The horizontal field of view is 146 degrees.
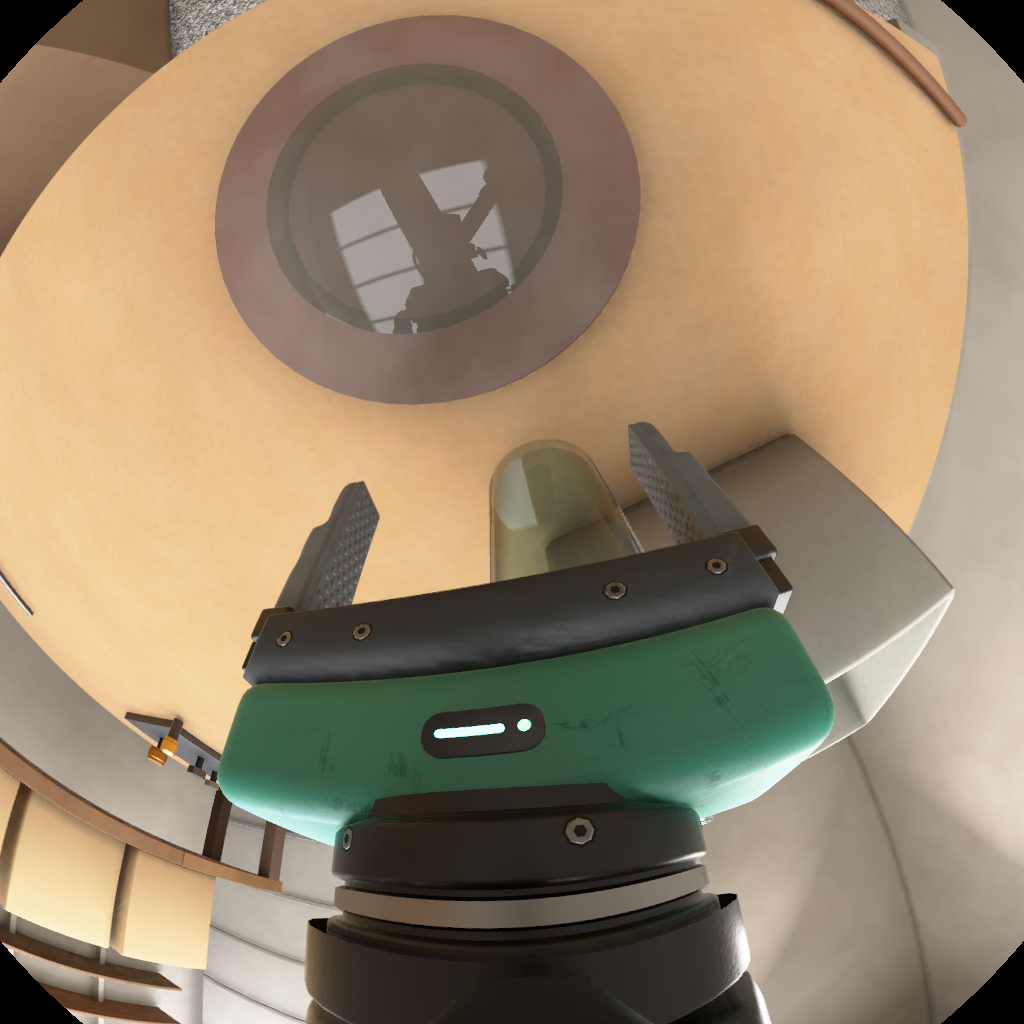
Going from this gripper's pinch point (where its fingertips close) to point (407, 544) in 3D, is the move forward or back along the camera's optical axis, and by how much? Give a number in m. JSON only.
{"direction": "forward", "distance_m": 0.103}

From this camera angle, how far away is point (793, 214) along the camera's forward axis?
0.146 m

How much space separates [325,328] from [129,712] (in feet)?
3.077

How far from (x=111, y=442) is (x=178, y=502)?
0.079m

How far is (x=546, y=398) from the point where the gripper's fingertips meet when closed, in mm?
72

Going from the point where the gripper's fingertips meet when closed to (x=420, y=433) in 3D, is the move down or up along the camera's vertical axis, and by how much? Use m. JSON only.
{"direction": "up", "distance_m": 0.028}

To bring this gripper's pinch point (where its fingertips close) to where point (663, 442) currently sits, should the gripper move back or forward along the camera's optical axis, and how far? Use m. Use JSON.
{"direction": "back", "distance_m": 0.027}

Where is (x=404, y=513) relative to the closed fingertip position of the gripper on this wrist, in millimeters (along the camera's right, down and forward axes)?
(-63, 18, 88)

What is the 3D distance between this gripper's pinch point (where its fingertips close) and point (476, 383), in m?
0.045

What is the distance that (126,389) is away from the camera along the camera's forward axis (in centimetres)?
17.6

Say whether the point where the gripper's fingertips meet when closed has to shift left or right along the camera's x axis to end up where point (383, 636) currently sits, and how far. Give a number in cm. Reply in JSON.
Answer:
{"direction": "left", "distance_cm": 1.9}

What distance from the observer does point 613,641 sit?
64mm

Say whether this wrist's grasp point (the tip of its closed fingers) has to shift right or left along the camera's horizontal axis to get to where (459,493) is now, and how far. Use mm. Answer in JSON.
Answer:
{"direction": "left", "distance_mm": 26}

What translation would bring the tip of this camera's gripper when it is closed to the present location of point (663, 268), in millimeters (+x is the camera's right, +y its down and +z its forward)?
(85, -110, 8)

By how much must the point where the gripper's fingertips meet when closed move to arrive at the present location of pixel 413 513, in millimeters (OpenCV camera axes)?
(-57, 18, 88)

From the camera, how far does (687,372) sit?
20.7 centimetres

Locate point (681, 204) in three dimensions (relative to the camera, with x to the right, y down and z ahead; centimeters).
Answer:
(8.7, -15.7, 15.1)

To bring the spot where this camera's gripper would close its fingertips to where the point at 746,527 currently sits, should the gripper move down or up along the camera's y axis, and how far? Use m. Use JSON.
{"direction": "down", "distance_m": 0.021}

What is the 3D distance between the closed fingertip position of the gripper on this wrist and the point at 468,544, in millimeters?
115

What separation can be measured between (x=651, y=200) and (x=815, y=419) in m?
0.188
